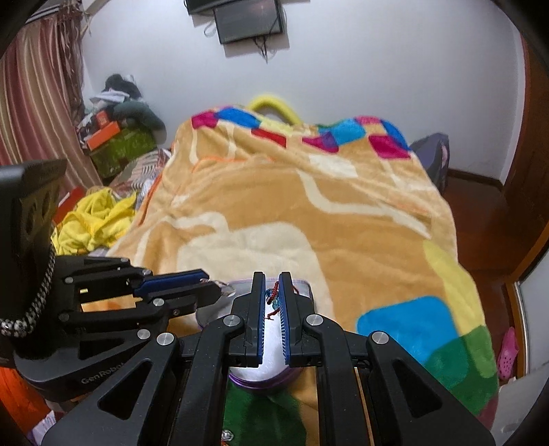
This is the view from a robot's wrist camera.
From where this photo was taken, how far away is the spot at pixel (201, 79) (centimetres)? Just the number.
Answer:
118.7
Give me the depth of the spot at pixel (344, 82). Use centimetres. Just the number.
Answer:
102.7
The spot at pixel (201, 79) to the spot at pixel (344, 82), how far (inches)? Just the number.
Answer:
38.3
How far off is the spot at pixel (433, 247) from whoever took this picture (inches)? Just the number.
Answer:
8.1
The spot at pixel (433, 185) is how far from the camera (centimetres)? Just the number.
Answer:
40.5
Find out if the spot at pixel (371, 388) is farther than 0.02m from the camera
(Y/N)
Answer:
Y
